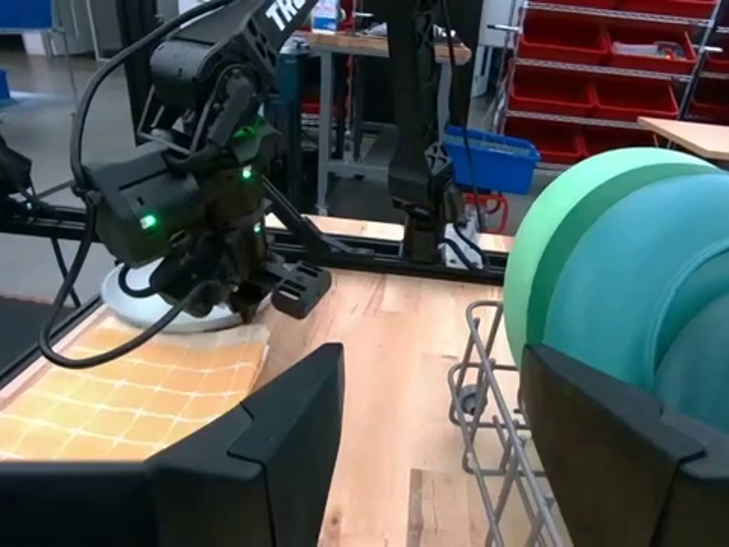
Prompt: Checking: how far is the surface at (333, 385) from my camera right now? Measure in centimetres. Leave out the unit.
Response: 9.0

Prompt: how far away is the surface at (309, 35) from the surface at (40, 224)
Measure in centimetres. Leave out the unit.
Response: 194.1

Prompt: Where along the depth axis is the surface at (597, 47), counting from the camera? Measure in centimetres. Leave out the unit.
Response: 312.9

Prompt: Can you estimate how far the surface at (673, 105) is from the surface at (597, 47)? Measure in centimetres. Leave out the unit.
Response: 66.0

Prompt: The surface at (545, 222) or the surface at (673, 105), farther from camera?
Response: surface at (673, 105)

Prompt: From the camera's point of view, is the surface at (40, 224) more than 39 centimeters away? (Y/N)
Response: Y.

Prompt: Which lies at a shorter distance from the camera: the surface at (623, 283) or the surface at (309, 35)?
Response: surface at (623, 283)

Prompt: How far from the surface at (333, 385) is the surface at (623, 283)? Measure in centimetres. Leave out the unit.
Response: 24.4

